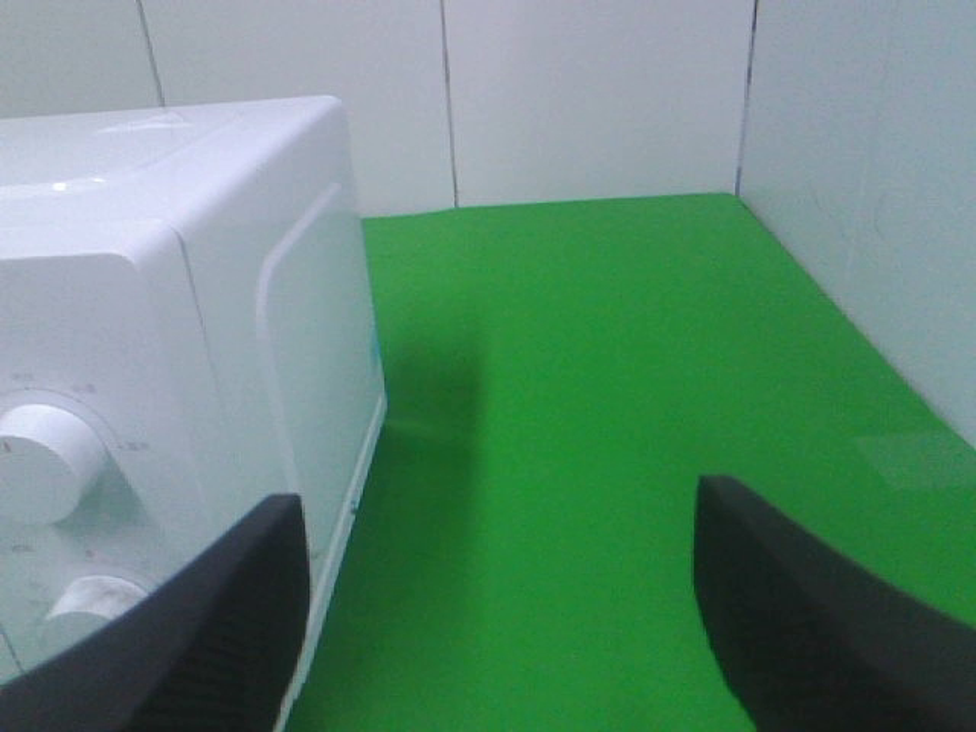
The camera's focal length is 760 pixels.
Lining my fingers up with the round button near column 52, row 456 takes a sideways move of 13.3 centimeters left.
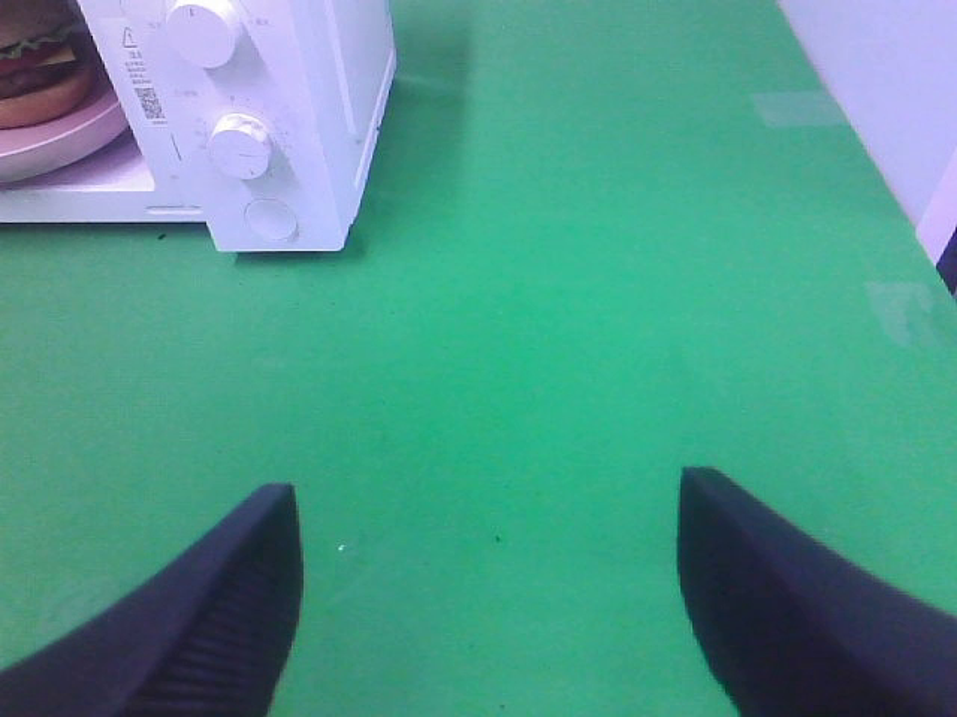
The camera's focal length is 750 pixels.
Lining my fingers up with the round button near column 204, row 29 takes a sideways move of 13.9 centimeters left.
